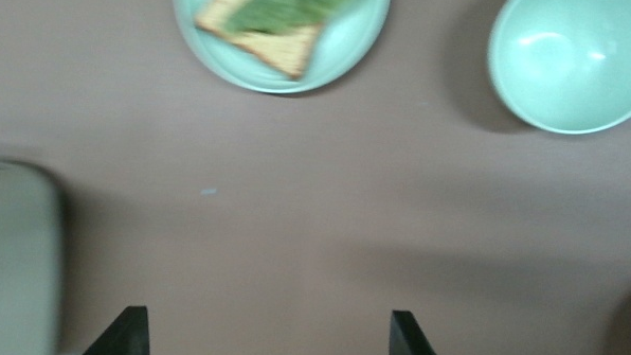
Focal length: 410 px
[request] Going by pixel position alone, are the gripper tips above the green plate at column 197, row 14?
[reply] No.
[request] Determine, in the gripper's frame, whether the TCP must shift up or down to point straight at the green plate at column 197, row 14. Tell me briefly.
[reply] The gripper should go up.
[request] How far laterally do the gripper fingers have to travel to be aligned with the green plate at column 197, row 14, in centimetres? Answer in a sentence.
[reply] Seen from the wrist camera, the green plate at column 197, row 14 is offset from the fingertips by 8.7 cm left.
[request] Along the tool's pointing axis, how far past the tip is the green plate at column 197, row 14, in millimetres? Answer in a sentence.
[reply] Only counting the approach direction, the green plate at column 197, row 14 is forward of the fingertip plane by 256 mm.
